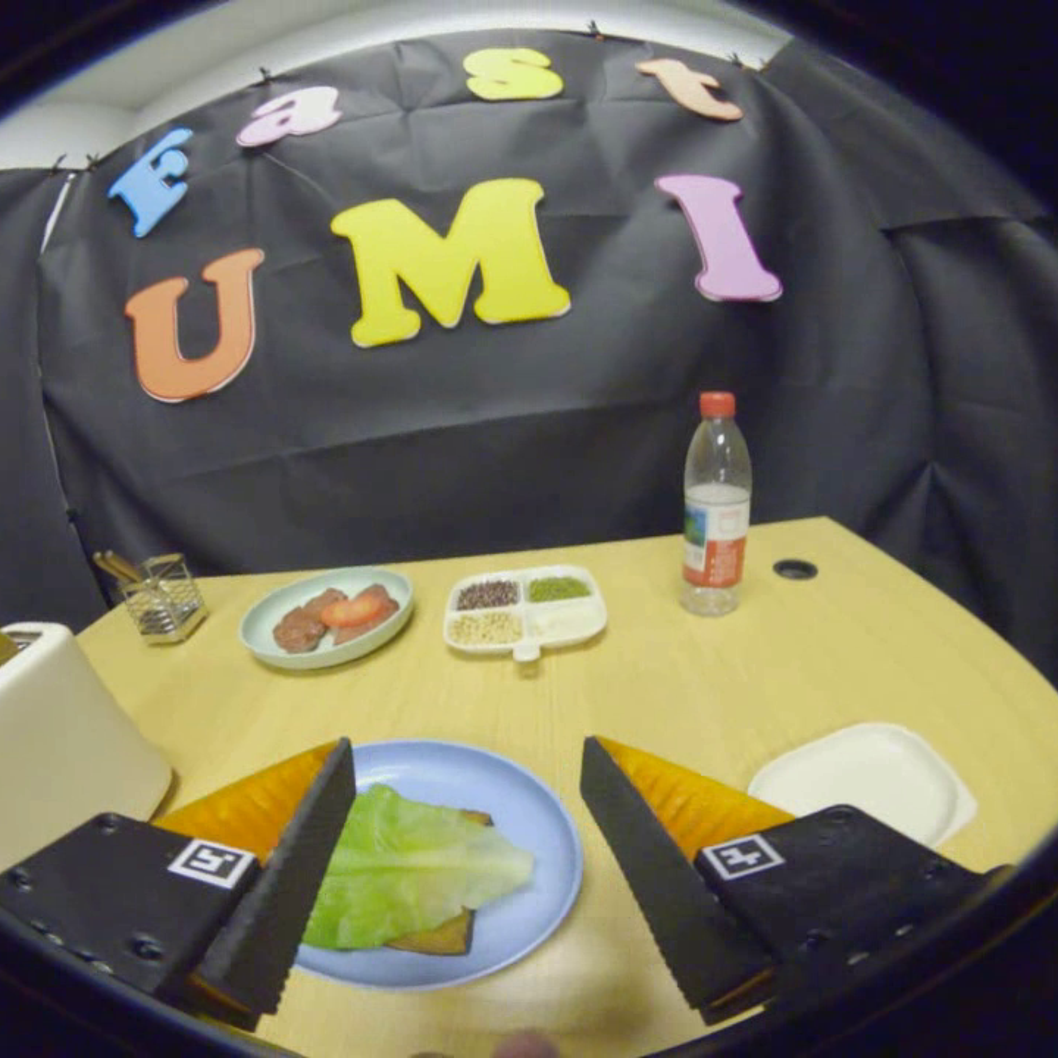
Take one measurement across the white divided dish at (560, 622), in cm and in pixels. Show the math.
Actual span ≈ 16.3 cm
Edges: (443, 624), (605, 606)
Span in pixels = √((605 - 443)² + (624 - 606)²) = 163 px
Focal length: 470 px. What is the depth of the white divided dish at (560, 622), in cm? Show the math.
Depth = focal length × actual span / span in pixels = 470 × 16.3 / 163 = 47.0 cm
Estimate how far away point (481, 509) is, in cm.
77.3
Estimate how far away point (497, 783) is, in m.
0.241
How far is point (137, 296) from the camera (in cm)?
63.0
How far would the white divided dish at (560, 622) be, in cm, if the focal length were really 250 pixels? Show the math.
Depth = focal length × actual span / span in pixels = 250 × 16.3 / 163 = 25.0 cm
